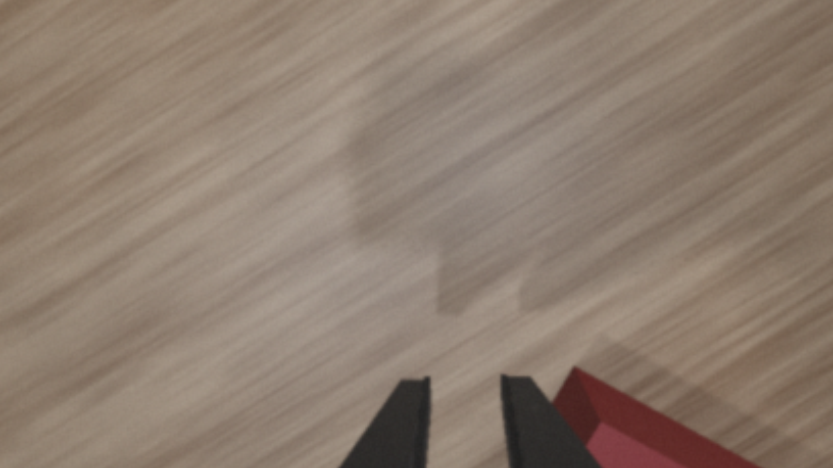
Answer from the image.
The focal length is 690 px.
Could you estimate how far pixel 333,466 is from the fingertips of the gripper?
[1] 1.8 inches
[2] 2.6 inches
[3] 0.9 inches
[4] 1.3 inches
[2] 2.6 inches
